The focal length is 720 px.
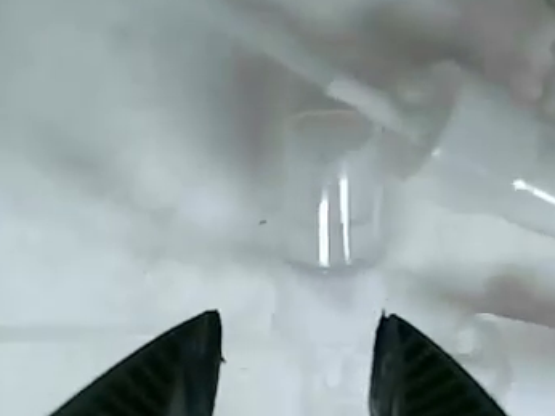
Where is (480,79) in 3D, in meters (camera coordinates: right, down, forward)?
(0.041, -0.026, 0.148)

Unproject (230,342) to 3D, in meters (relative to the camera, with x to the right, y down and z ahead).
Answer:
(-0.011, 0.032, 0.171)

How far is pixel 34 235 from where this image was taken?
0.509ft

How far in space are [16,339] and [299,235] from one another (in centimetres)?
6.9

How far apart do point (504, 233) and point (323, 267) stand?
4.2cm

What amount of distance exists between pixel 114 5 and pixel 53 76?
0.018 m

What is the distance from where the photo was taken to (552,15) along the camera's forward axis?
0.148 m

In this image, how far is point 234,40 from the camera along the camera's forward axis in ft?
0.472

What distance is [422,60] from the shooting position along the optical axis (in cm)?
14.8

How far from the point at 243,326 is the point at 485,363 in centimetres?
5.7

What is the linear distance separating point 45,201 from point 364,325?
77mm

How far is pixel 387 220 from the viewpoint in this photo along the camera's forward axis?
0.161 meters

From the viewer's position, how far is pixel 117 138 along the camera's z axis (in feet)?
0.490

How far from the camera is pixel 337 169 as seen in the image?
15.3cm

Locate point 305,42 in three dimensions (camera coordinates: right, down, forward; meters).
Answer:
(0.006, -0.032, 0.145)

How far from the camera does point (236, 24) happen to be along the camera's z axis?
142 mm

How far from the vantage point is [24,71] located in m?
0.143

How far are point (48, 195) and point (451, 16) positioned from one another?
89 mm
